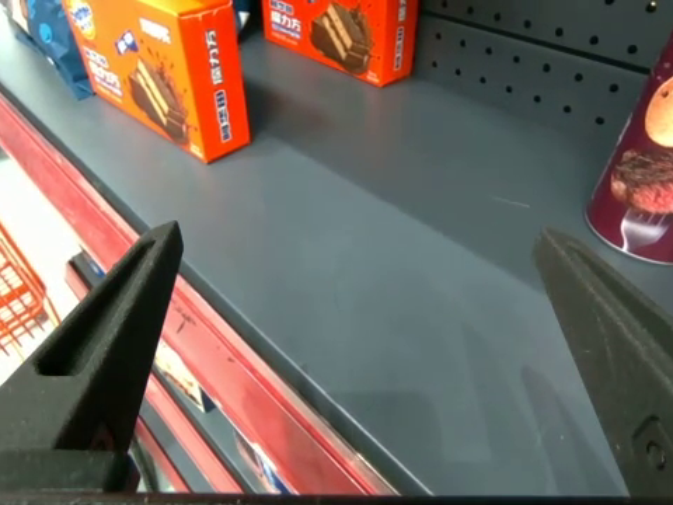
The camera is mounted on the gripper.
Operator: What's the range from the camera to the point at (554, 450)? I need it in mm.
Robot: about 203 millimeters
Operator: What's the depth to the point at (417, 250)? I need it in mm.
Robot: about 286 millimeters
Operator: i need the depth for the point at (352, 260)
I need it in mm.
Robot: about 281 millimeters
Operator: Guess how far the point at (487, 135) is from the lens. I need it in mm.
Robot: about 373 millimeters
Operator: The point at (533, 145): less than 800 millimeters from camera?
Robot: yes
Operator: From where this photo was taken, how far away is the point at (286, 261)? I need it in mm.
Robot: about 281 millimeters
